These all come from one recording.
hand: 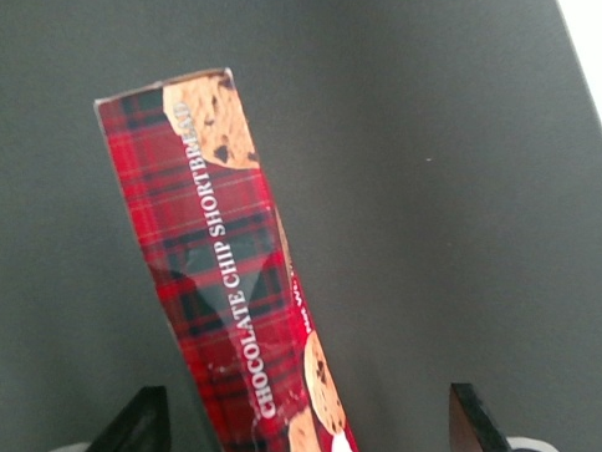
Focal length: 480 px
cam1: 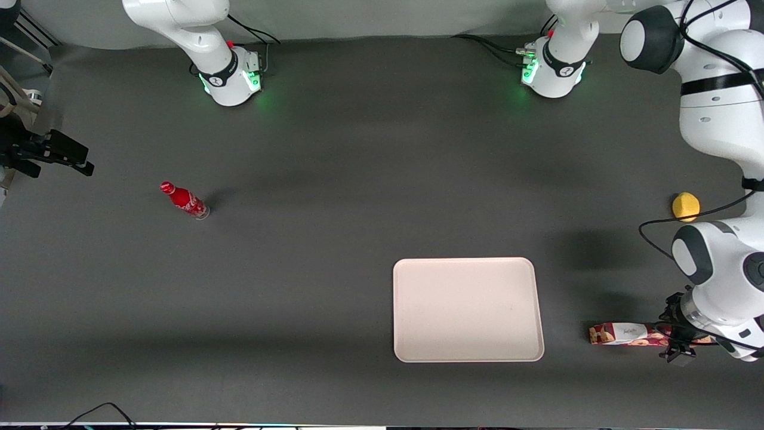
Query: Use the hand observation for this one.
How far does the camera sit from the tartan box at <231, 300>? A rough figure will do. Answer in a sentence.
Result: From the lens, the tartan box at <231, 300> is about 0.13 m away.
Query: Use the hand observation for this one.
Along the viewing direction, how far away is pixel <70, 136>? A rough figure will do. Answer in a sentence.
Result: The camera's distance to pixel <70, 136> comes out to 0.23 m.
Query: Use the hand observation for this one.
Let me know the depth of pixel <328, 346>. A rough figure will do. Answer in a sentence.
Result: Pixel <328, 346> sits 0.22 m from the camera.
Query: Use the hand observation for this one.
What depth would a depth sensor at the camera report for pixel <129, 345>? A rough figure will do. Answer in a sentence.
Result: The distance between the lens and pixel <129, 345> is 0.22 m.
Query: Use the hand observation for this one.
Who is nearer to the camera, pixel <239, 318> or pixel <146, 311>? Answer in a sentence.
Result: Of the two, pixel <239, 318> and pixel <146, 311>, the one nearest the camera is pixel <239, 318>.
